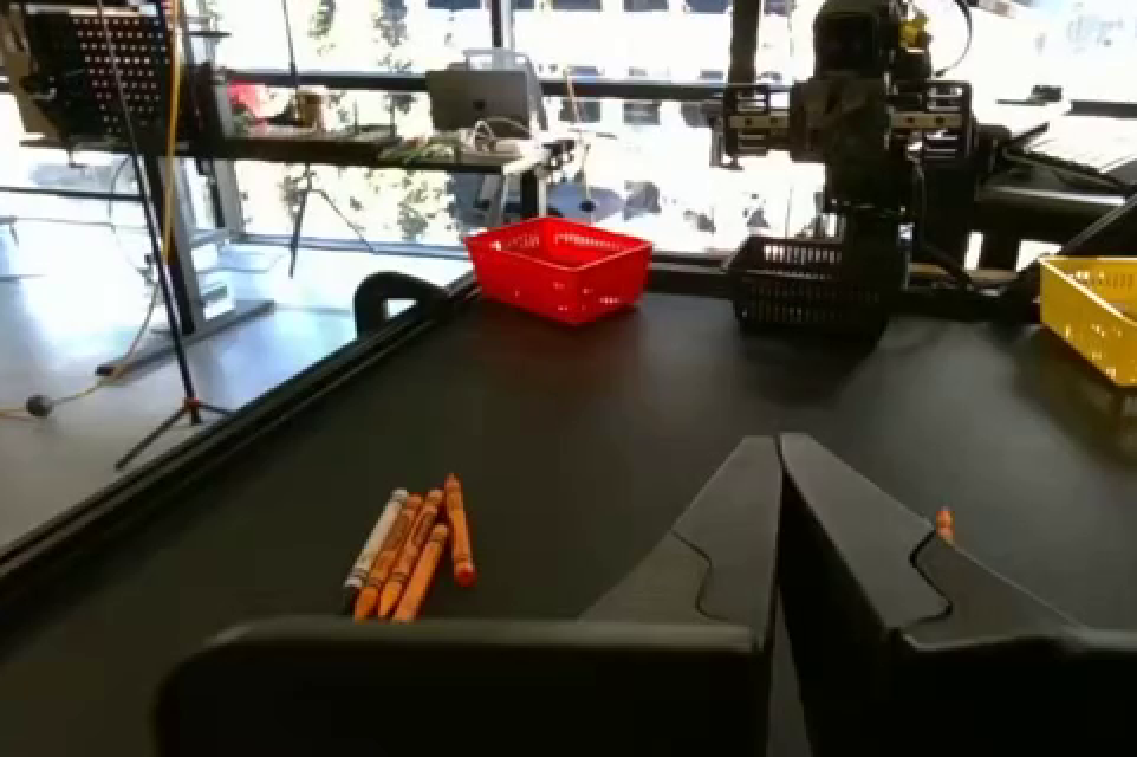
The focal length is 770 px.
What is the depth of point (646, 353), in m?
0.614
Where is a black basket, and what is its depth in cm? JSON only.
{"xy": [809, 285], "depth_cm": 64.1}
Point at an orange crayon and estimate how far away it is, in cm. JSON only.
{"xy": [438, 533], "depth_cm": 36.8}
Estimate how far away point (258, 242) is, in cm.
370.4
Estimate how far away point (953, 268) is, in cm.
73.4
